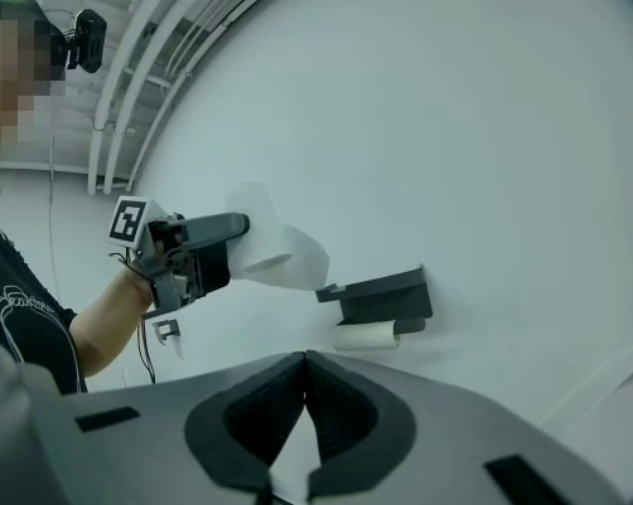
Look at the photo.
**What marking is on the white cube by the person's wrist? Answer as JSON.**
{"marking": "black and white square marker pattern"}

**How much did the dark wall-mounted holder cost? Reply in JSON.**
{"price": null, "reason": "can't tell from the photo"}

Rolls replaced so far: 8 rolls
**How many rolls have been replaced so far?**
8 rolls

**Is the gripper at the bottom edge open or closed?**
Closed, tips together

**From this vantage point, how far off is the small white cylinder at [365, 338]?**
0.259 metres.

